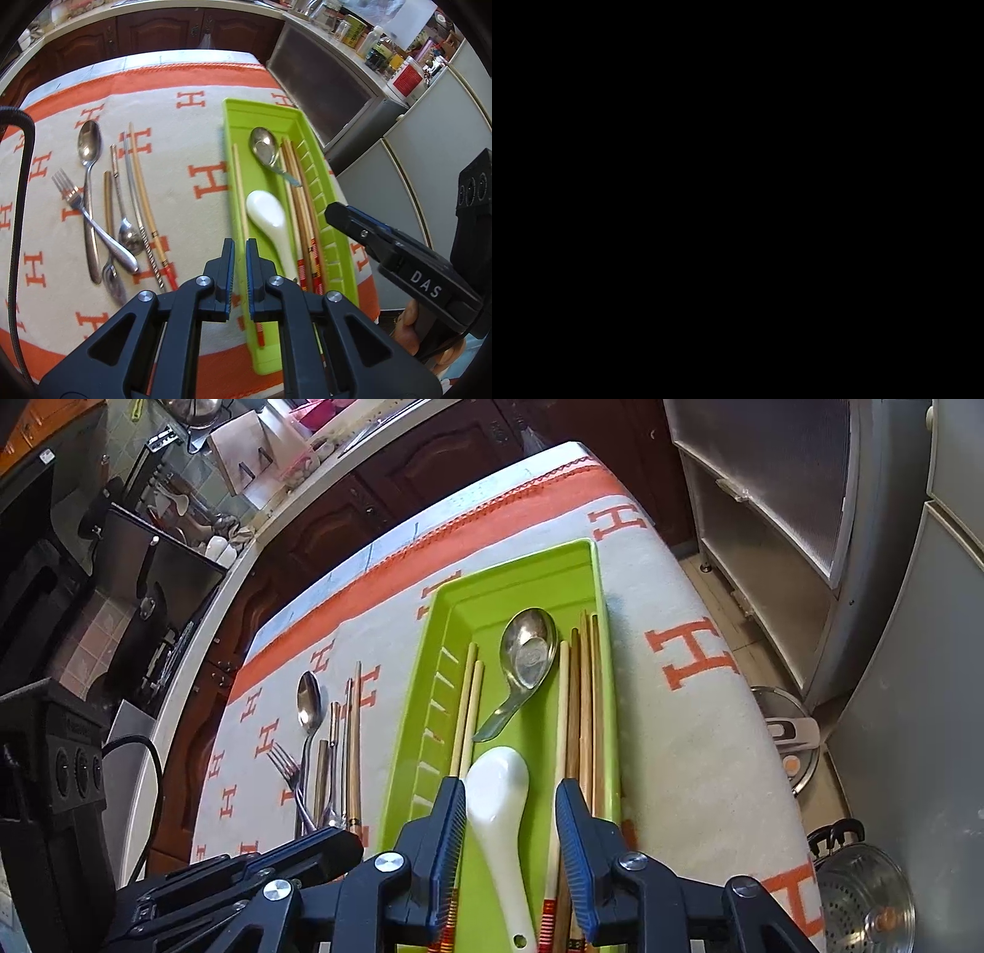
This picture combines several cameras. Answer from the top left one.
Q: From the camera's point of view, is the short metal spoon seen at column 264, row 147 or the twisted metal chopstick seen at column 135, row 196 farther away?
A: the short metal spoon
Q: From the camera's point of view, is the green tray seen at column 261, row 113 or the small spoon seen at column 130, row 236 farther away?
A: the green tray
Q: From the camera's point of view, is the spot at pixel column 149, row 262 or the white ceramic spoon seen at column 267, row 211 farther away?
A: the white ceramic spoon seen at column 267, row 211
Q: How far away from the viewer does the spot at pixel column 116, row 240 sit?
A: 161 millimeters
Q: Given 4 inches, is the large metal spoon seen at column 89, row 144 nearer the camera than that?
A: no
